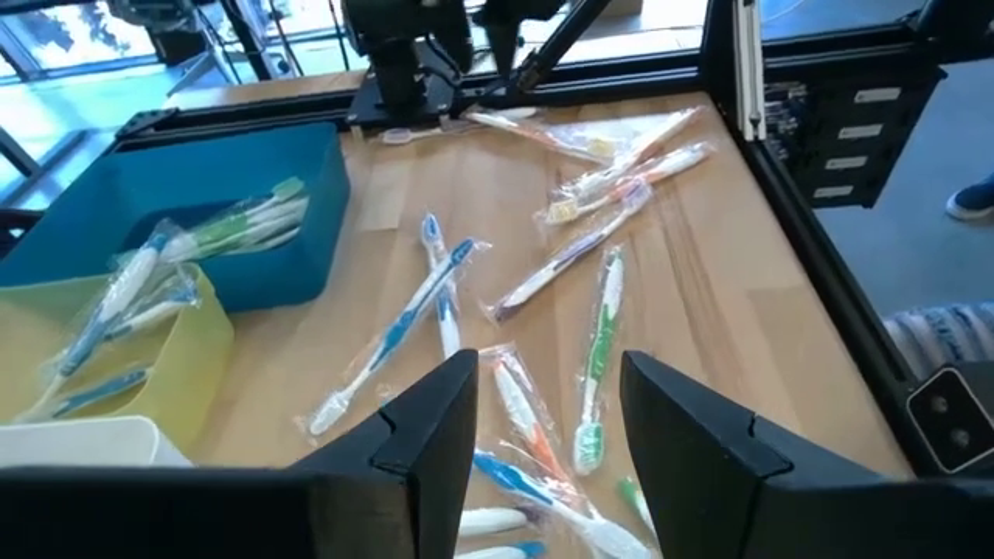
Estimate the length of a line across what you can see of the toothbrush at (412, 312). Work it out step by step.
Physical size ≈ 18.6 cm
Endpoints: (311, 434), (472, 241)
Size in pixels = √((472 - 311)² + (434 - 241)²) = 251 px
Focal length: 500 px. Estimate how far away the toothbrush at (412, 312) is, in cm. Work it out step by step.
Distance = focal length · physical size / size in pixels = 500 · 18.6 / 251 = 37.1 cm
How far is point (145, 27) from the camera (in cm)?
249.0
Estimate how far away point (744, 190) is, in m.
0.448
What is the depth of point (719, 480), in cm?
6.7
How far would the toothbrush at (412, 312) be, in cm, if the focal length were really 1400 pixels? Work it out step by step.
Distance = focal length · physical size / size in pixels = 1400 · 18.6 / 251 = 103.7 cm
